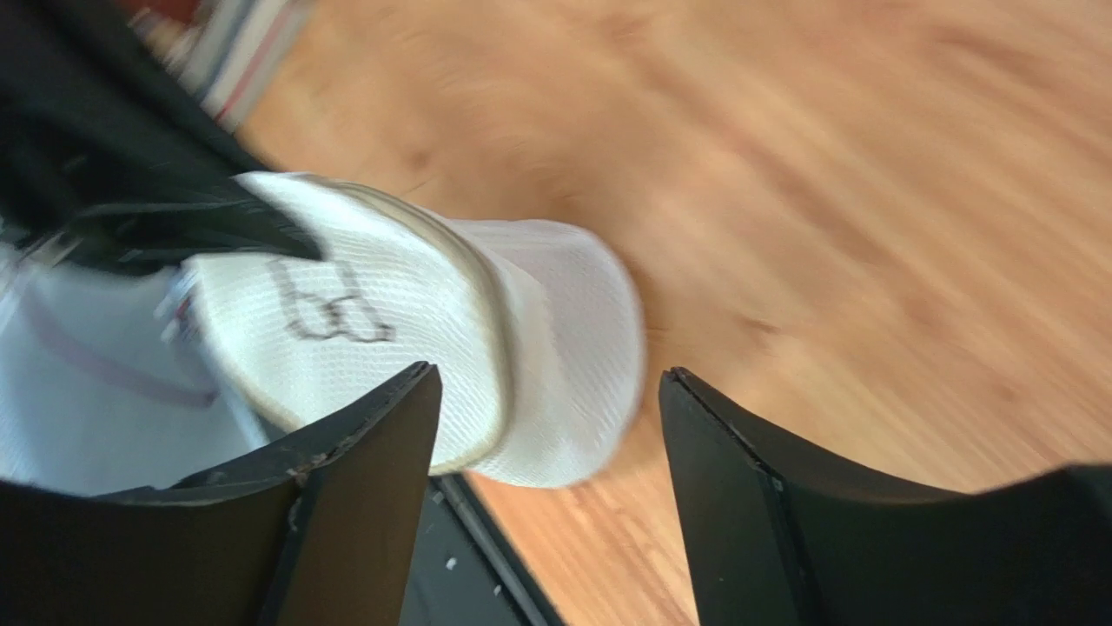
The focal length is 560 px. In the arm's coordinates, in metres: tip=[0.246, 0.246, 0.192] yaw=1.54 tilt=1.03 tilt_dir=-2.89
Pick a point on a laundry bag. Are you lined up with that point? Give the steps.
Laundry bag: at (379, 307)
Where the gripper would land if it went straight down: (687, 366)
Gap right in the picture: about -0.087 m
Gap up in the picture: about 0.024 m
Picture right, in the arm's axes = (cos(yaw), sin(yaw)) = (cos(1.54), sin(1.54)) = (0.031, 1.000)
Picture up, in the arm's axes = (-sin(yaw), cos(yaw)) = (-1.000, 0.031)
Move = gap right * picture right + gap up * picture up = -0.087 * (0.031, 1.000) + 0.024 * (-1.000, 0.031) = (-0.027, -0.086) m
New position = tip + move = (0.246, 0.246) + (-0.027, -0.086) = (0.219, 0.160) m
Length of the move = sqrt((-0.027)^2 + (-0.086)^2) = 0.090 m
Lined up (within 0.02 m)? 0.090 >= 0.02, so no
